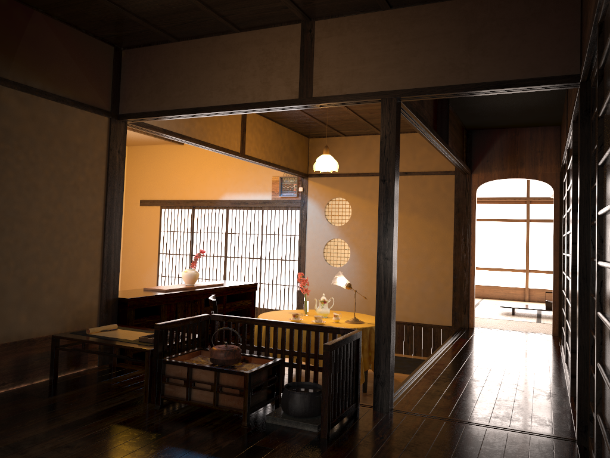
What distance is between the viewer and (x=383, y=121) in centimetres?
344

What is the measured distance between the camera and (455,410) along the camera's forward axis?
11.2 ft

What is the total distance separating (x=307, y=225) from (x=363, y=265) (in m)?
1.05

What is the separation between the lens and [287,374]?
5.88 meters

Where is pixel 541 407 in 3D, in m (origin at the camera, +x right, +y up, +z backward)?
(1.58, -1.29, -3.54)

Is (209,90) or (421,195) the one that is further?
(421,195)

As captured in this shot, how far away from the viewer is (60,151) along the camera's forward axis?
3881 millimetres

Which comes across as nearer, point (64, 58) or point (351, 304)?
point (64, 58)

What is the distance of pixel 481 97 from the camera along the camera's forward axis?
5.42 m

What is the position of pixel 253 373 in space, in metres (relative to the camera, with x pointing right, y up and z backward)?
(-0.30, -0.91, -3.03)

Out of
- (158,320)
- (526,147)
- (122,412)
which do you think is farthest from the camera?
(526,147)

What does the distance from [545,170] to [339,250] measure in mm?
3904

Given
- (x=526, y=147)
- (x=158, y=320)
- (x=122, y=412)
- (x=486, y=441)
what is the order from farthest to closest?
1. (x=526, y=147)
2. (x=158, y=320)
3. (x=122, y=412)
4. (x=486, y=441)

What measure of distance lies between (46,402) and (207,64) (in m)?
2.59

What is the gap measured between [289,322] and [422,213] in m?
4.06

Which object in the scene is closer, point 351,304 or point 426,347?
point 426,347

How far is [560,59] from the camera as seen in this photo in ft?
9.95

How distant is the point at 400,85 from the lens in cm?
342

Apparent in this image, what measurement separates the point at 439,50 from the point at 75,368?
3.47 metres

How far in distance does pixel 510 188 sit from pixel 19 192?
1349 cm

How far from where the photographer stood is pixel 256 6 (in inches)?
139

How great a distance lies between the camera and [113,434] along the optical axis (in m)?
2.79

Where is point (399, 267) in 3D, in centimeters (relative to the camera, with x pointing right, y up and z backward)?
(130, -74, -727)
